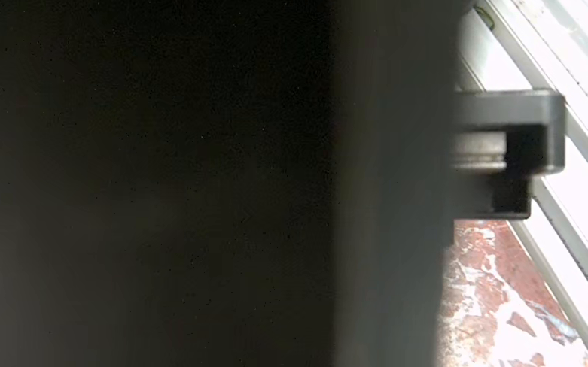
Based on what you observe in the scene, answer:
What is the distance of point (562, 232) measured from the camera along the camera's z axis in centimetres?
20.6

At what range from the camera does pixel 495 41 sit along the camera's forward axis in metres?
0.255

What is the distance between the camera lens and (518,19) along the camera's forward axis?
10.19 inches

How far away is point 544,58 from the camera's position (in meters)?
0.247

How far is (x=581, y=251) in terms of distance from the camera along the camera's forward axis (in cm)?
20.2
